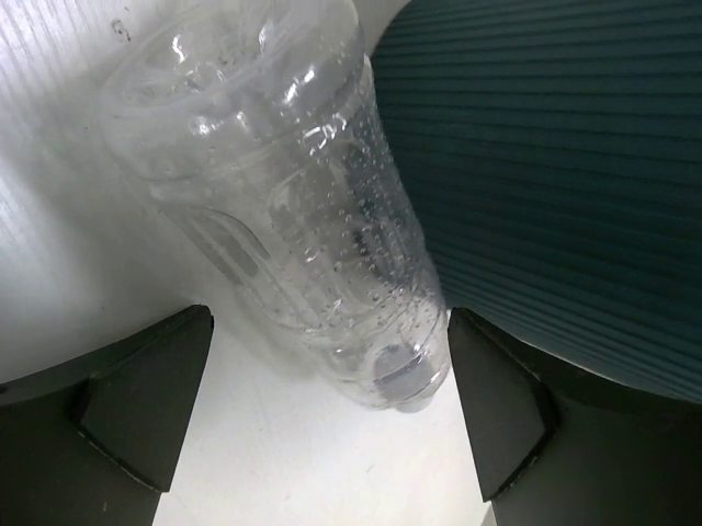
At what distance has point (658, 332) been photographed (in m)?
0.125

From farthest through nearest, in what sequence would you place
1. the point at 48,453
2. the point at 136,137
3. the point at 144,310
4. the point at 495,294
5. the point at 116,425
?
the point at 495,294
the point at 144,310
the point at 136,137
the point at 116,425
the point at 48,453

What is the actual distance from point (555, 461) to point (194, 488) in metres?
0.148

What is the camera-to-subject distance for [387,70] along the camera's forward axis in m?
0.177

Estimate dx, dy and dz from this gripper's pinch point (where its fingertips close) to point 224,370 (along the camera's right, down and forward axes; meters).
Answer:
(-0.041, 0.024, 0.018)

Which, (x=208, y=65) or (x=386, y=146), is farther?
(x=386, y=146)

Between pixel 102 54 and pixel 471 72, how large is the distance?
0.387ft

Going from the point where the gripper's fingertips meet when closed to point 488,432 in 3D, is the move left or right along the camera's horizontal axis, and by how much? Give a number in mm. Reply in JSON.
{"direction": "right", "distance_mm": 42}

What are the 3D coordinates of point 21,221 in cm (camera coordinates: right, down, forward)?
(-7.6, -1.1, 10.1)

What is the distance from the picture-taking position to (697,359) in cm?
12.1

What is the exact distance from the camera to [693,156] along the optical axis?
0.112m

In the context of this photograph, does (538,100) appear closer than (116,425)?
No

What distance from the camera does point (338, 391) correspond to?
24.5 cm

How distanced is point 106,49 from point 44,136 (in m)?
0.027

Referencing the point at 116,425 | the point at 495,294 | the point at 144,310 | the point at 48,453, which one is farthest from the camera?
the point at 495,294

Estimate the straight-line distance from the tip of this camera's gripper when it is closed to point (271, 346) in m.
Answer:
0.049

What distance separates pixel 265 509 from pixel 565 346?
0.540 ft

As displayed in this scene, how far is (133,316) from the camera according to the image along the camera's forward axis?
0.428 ft

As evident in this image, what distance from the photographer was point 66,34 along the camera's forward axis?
0.099 meters

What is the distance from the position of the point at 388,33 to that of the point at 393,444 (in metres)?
0.286

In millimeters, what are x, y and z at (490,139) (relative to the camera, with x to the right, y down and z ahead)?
(51, -44, 146)

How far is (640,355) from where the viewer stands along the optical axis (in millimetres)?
133

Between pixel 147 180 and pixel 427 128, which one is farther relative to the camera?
pixel 427 128

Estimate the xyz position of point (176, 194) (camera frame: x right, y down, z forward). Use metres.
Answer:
(-0.048, -0.021, 0.124)

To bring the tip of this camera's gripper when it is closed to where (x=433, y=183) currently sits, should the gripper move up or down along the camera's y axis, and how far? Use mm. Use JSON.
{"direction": "up", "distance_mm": 48}

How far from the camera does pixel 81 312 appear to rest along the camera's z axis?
11.8cm

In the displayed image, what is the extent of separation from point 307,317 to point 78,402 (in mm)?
88
